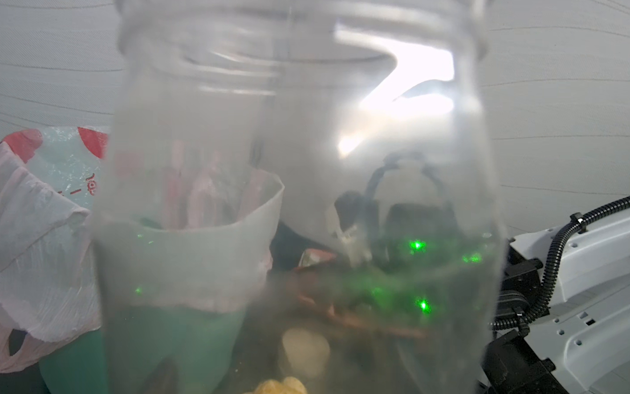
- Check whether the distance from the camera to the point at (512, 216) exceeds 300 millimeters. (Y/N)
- Y
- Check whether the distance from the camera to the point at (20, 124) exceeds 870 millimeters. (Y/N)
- N
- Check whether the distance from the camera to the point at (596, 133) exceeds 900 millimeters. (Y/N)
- N
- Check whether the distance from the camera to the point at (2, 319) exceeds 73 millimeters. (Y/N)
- Y
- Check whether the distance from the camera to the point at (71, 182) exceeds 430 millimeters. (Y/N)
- N
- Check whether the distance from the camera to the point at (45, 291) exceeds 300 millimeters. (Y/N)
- N
